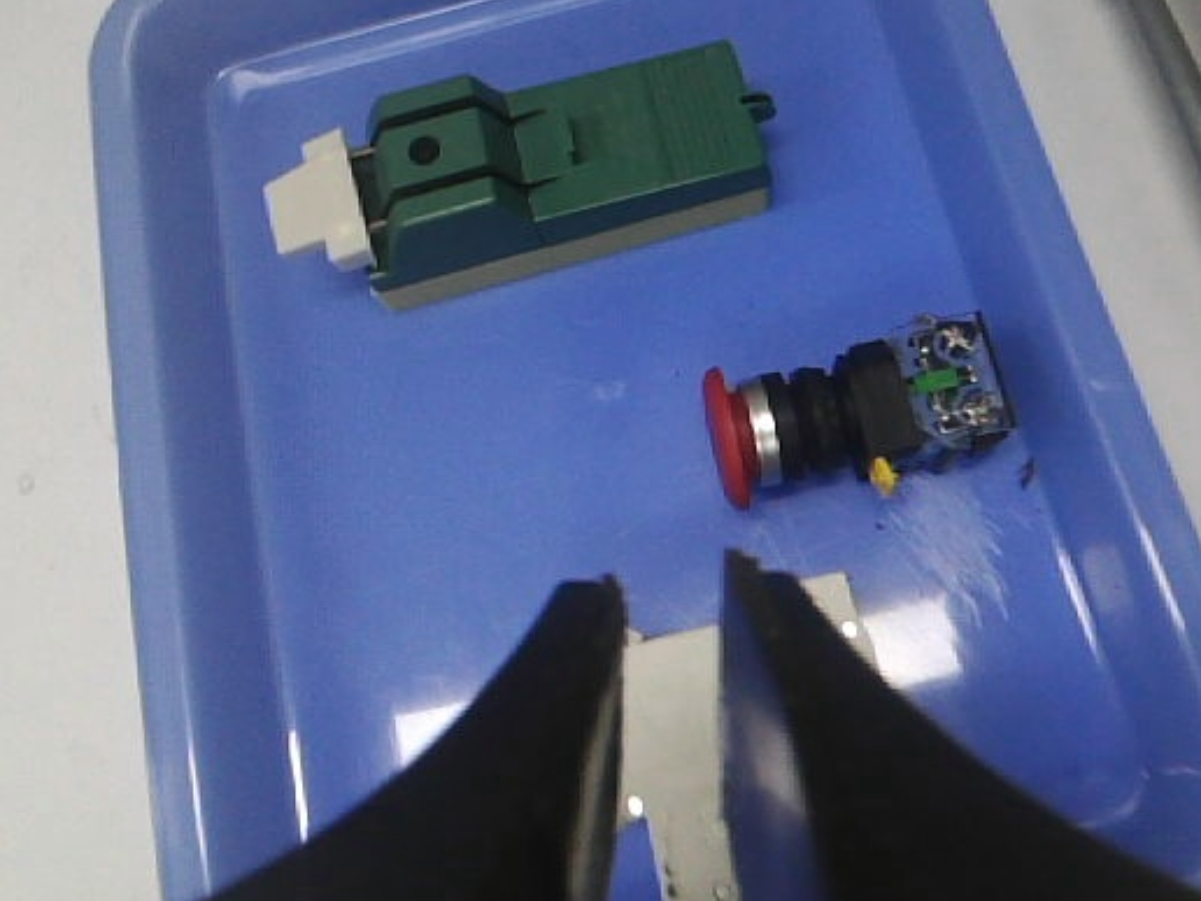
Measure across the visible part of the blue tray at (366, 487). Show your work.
Real size ≈ 26.9 cm
Opposite edges: (116, 394), (1133, 389)
Size in pixels = sqrt((1133 - 116)^2 + (394 - 389)^2) = 1017 px
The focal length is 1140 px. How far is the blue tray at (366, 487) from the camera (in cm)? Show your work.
Depth = focal length * real size / size in pixels = 1140 * 26.9 / 1017 = 30.2 cm
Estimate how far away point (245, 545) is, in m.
0.321
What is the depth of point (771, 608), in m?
0.106
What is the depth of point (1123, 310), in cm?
32.7
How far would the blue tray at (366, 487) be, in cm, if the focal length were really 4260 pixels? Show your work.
Depth = focal length * real size / size in pixels = 4260 * 26.9 / 1017 = 112.7 cm
